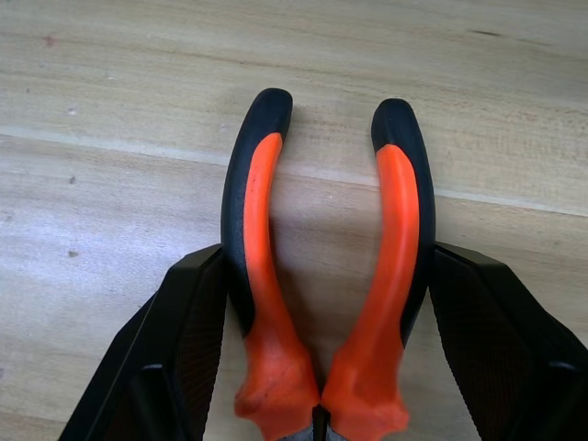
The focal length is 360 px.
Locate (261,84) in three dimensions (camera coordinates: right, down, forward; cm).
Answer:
(-1.0, -4.6, 12.0)

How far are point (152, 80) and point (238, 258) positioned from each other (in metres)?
0.071

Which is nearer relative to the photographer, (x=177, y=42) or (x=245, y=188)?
(x=245, y=188)

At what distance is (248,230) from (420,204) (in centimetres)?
4.6

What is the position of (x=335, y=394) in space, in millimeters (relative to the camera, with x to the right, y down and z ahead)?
(11, 42, 86)

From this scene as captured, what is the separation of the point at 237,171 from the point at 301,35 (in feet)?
0.200

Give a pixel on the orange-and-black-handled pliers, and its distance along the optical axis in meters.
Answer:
(372, 308), 0.090 meters

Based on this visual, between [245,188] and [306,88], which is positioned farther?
[306,88]

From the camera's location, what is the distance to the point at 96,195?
0.364 feet

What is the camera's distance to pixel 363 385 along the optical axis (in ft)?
0.280

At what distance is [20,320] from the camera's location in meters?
0.104

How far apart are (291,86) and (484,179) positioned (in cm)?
7.0

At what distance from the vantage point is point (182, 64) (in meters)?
0.121

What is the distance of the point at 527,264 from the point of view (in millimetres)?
111

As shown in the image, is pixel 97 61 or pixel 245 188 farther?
pixel 97 61

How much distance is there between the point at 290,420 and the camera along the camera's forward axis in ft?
0.280

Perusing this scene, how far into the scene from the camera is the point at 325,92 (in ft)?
0.394

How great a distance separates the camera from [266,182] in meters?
0.097
